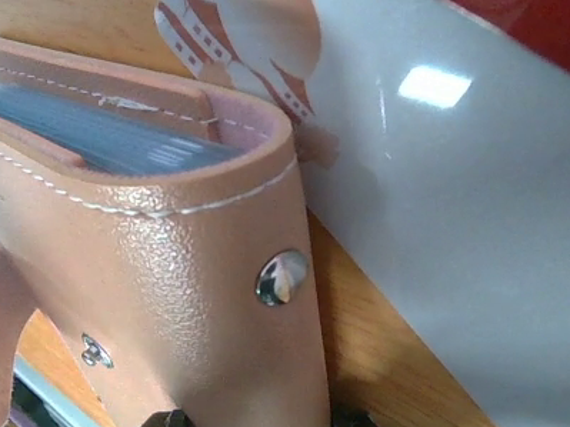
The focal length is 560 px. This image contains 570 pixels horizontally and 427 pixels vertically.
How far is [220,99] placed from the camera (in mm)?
62

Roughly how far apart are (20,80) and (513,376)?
0.082 metres

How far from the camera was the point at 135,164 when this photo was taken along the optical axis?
0.062 meters

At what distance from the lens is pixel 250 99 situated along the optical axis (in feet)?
0.199

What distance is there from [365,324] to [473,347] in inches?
0.60

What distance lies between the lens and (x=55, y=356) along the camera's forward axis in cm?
23.0

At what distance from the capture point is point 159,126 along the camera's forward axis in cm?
6.8

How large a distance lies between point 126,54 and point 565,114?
5.4 cm

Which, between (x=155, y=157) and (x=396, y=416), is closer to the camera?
(x=155, y=157)

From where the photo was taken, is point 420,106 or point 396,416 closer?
point 420,106

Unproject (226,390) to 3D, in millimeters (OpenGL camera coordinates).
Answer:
(-7, -22, -68)

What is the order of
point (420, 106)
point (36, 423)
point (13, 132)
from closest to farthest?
point (420, 106)
point (13, 132)
point (36, 423)

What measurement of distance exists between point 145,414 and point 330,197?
0.062 metres

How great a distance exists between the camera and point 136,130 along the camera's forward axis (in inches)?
2.68

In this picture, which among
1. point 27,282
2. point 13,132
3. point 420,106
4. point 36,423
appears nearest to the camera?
point 420,106

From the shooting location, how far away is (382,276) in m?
0.068

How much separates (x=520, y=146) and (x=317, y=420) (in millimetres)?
50

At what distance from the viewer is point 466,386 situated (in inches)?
2.74

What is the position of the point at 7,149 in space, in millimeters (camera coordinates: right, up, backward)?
(-34, 8, -68)

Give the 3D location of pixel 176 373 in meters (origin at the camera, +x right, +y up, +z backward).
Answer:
(-0.014, -0.020, -0.070)

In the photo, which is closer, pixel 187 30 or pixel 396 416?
pixel 187 30

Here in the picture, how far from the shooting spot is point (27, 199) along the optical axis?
0.073 meters

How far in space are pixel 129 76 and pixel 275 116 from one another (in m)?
0.023
